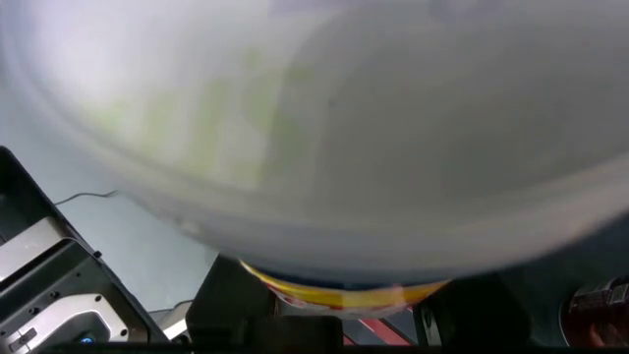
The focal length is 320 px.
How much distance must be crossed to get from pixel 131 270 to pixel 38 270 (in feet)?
3.26

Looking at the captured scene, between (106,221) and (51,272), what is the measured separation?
1131 millimetres

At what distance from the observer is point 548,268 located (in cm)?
24.0

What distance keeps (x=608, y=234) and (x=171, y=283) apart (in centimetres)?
135.9

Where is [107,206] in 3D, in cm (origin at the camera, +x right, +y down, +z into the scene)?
(-93.0, 13.1, 145.8)

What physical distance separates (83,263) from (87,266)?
0.034ft

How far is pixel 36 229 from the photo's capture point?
1.502ft

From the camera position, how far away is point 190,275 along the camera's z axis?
1280mm

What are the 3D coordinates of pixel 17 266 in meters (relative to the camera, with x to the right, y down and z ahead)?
(-0.396, 0.120, 0.432)

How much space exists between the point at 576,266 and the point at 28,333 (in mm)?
581

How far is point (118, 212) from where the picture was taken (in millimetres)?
1435

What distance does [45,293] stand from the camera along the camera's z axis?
428 millimetres

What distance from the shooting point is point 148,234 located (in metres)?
1.37

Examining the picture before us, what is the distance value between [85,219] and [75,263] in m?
1.20

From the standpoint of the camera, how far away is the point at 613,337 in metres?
0.18

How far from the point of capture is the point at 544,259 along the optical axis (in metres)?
0.24

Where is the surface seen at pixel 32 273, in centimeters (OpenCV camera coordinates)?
(-37.6, 13.0, 43.3)

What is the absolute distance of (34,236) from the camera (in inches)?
17.83
